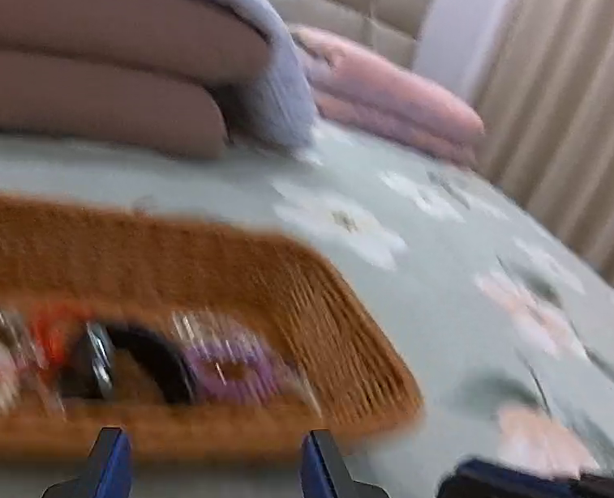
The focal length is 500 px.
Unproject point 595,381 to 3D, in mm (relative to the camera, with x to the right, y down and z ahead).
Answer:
(393, 159, 574)

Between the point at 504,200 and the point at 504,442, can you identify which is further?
the point at 504,200

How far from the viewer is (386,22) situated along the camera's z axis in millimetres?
1851

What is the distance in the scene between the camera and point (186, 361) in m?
0.246

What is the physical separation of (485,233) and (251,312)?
2.291 ft

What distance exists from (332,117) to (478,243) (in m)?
0.611

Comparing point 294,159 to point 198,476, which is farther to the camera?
point 294,159

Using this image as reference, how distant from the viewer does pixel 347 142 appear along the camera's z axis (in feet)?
3.749

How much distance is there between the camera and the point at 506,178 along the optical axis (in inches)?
81.10

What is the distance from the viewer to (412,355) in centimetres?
42.8

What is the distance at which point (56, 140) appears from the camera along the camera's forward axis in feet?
1.760

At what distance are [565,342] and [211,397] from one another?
0.579 m

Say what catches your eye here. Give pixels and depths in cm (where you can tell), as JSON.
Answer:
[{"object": "floral bedspread", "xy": [474, 341], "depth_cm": 50.5}, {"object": "wicker basket", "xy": [125, 324], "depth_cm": 23.6}, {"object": "black band", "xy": [148, 361]}, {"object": "purple coiled ring", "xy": [230, 376]}]

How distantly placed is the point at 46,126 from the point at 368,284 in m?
0.406

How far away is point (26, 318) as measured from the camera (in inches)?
10.33

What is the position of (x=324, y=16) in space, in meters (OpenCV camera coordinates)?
(0.091, -0.866, 1.728)

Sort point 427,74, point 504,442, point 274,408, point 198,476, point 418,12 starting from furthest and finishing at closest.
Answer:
point 427,74
point 418,12
point 504,442
point 274,408
point 198,476

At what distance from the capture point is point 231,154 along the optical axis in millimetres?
727
